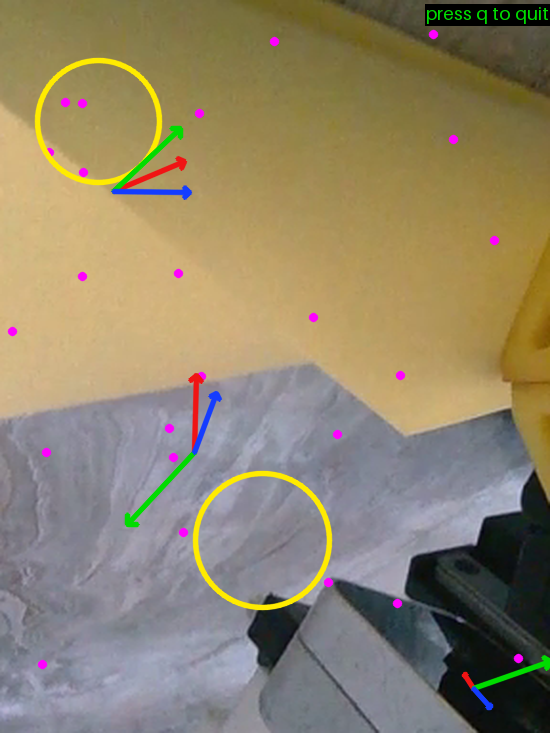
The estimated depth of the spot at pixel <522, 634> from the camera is 6 inches.
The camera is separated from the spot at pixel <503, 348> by 4 inches.
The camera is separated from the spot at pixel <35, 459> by 6 inches.
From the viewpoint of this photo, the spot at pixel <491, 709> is 5 inches away.
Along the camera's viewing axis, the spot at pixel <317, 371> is 5 inches out.
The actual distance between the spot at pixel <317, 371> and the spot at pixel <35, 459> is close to 2 inches.
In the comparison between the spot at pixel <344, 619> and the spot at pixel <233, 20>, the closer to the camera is the spot at pixel <233, 20>.
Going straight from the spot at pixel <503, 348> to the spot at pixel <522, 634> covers 3 inches.
